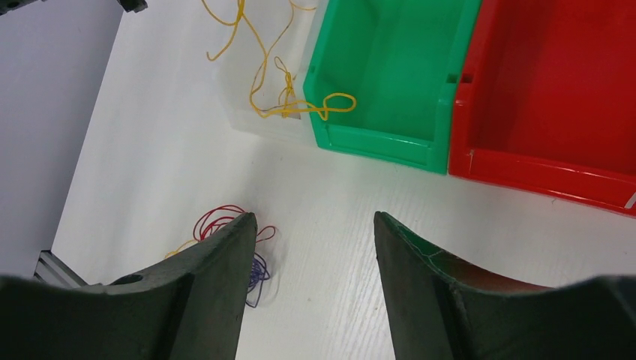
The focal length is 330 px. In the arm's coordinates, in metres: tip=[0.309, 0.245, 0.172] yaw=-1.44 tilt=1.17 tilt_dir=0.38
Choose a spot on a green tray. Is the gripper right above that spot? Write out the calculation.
Green tray: pixel (387, 59)
Where the gripper would land: (406, 234)
Error right in the image ≈ -0.007 m
Error up in the image ≈ 0.171 m
Image right, in the arm's axes = (cos(yaw), sin(yaw)) = (cos(-1.44), sin(-1.44)) = (0.130, -0.991)
Image up, in the arm's axes = (-sin(yaw), cos(yaw)) = (0.991, 0.130)
Move = error right * image right + error up * image up = -0.007 * (0.130, -0.991) + 0.171 * (0.991, 0.130) = (0.169, 0.029) m
Target = tip + move = (0.309, 0.245) + (0.169, 0.029) = (0.478, 0.274) m
Distance to move = sqrt(0.169^2 + 0.029^2) = 0.171 m
Lined up (within 0.02 m)? 0.171 >= 0.02, so no
